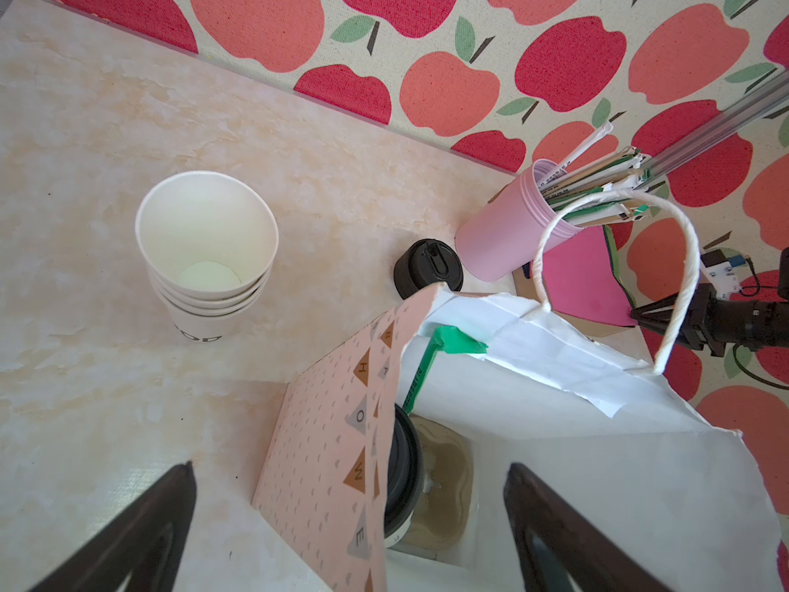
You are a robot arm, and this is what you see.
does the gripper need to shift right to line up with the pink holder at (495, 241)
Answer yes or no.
yes

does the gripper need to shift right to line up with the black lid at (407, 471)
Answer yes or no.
yes

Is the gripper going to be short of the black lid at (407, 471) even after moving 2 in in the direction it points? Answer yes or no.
yes

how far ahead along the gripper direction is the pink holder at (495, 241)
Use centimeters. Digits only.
38.8

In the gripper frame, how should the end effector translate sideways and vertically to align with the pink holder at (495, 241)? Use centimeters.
right: 20.9, then down: 6.7

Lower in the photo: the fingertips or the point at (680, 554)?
the point at (680, 554)

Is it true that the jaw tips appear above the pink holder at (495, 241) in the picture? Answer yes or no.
no

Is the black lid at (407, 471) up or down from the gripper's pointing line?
down

